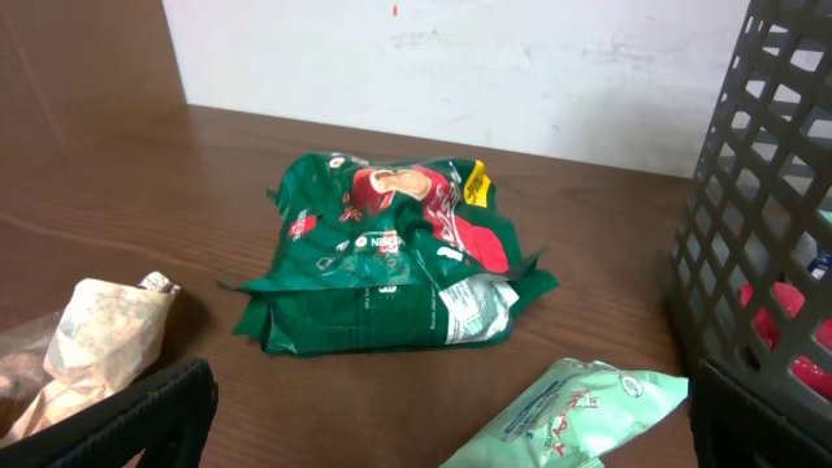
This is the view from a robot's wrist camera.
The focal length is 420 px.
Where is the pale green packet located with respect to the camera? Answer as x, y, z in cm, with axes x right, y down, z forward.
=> (8.8, 8.7, 21.5)
